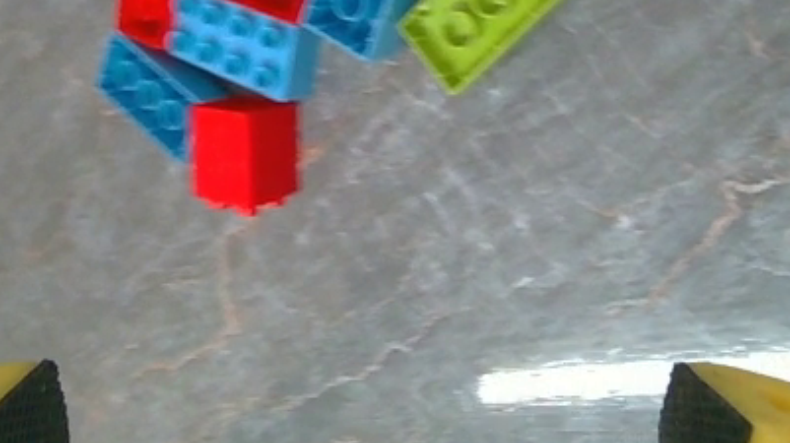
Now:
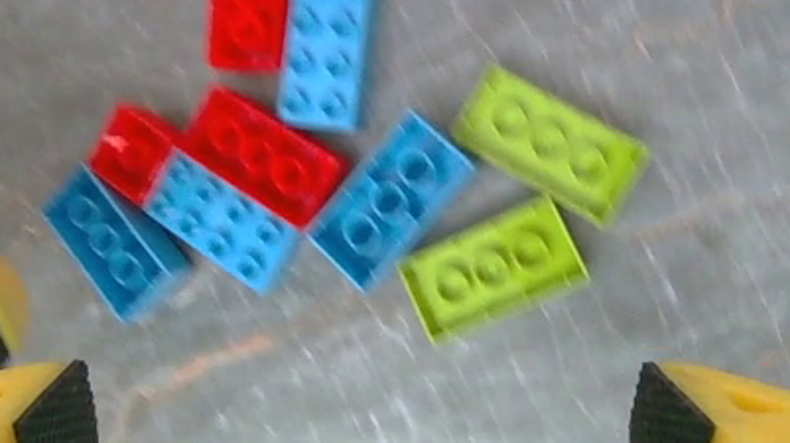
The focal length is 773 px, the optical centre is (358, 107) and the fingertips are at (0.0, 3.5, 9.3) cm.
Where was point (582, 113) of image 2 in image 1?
out of view
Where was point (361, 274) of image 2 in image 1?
[361, 45]
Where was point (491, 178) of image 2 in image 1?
out of view
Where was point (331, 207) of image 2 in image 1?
out of view
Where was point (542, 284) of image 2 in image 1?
out of view
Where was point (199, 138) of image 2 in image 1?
out of view
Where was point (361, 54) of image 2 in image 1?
out of view
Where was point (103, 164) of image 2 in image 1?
[127, 24]
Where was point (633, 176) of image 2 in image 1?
out of view
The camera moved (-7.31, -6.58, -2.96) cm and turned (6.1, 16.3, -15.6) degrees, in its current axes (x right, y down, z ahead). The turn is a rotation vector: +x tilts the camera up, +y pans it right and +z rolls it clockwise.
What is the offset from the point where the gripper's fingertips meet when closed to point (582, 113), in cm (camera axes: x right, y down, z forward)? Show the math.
In image 1: out of view, so can't triangulate
Depth ≈ 28.9 cm
Right of the camera = (x − centre x) × depth / focal length = (582 − 358) × 28.9 / 773 = 8.4 cm
Down from the camera = (y − centre y) × depth / focal length = (113 − 107) × 28.9 / 773 = 0.2 cm
From the fingertips = (right, down, depth) − fingertips = (8.4, 0.2, 28.9) − (0.0, 3.5, 9.3) = (8.4, -3.3, 19.6) cm
Would the fingertips close on that exact spot? no
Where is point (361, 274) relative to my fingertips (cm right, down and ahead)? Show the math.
In image 1: (361, 45)
Lens distortion: small
Corrected for the turn = (361, 45) rotated by (-6.1, -16.3, 15.6) degrees = (144, 99)
Parallax in x = 144 − 361 = -217 px
Pixels from centre = 144 − 358 = -214 px
Depth = (focal length × move right − pixels from centre × move ahead) / parallax = (773 × (-7.31) − (-214) × (-2.96)) / (-217) = (-5650.63 − 633.44) / (-217) = -6284.07 / (-217) = 29.0 cm
Right of the camera = (x − centre x) × depth / focal length = (361 − 358) × 29.0 / 773 = 0.1 cm
Down from the camera = (y − centre y) × depth / focal length = (274 − 107) × 29.0 / 773 = 6.3 cm
From the fingertips = (right, down, depth) − fingertips = (0.1, 6.3, 29.0) − (0.0, 3.5, 9.3) = (0.1, 2.8, 19.7) cm
Would the fingertips close on that exact spot? no
